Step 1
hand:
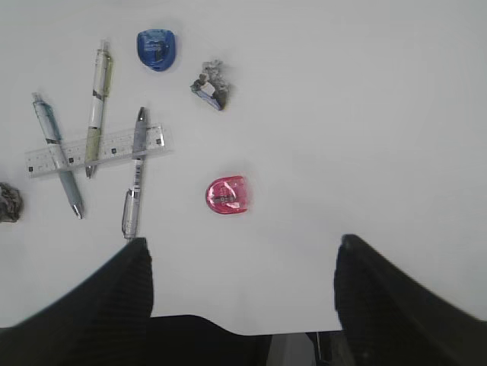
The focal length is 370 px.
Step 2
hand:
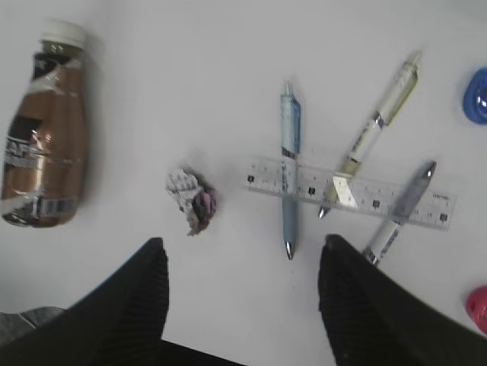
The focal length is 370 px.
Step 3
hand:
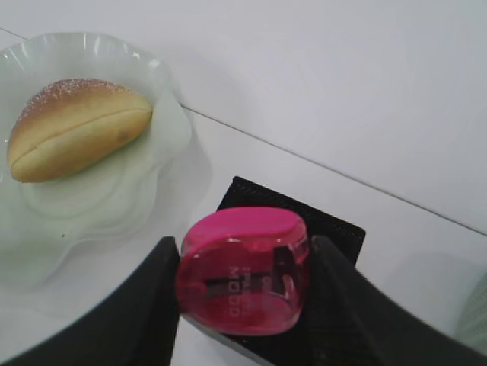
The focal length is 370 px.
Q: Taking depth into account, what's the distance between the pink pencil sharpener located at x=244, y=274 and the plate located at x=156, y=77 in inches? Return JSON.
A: {"result_in": 10.2}
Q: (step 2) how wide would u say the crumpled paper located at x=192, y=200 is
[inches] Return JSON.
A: {"result_in": 1.3}
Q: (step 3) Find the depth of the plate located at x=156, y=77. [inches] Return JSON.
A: {"result_in": 12.9}
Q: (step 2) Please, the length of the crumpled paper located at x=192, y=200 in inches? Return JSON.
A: {"result_in": 2.1}
